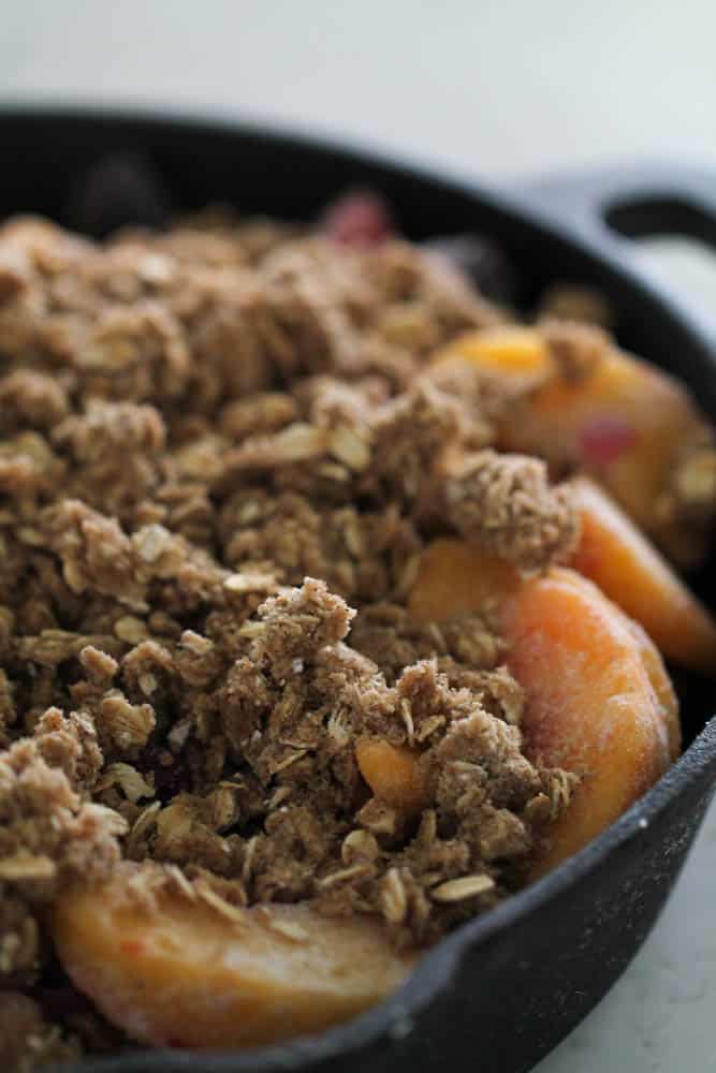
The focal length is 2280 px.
The peach slice at 219,966 is approximately 0.025 m in width.
The camera depth at the brown sugar crumb at 513,510 is 0.463 m.
The brown sugar crumb at 513,510 has a width of 0.021 m.
The camera is separated from the peach slice at 219,966 by 0.393 m.
From the image, the width of the pink fruit piece at 358,219 is estimated at 0.019 m.
